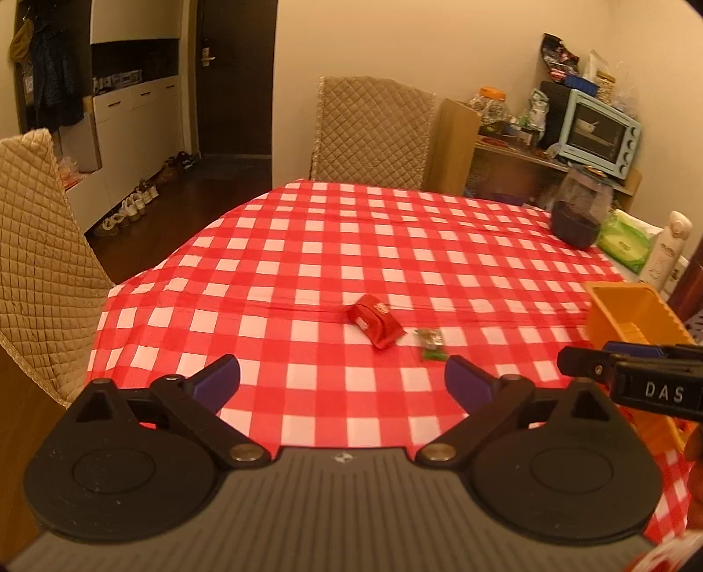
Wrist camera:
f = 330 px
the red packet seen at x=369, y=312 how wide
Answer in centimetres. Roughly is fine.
4cm
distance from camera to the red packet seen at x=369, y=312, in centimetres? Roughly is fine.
I'd say 34cm.
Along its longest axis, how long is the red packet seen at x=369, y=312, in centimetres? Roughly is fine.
around 6cm
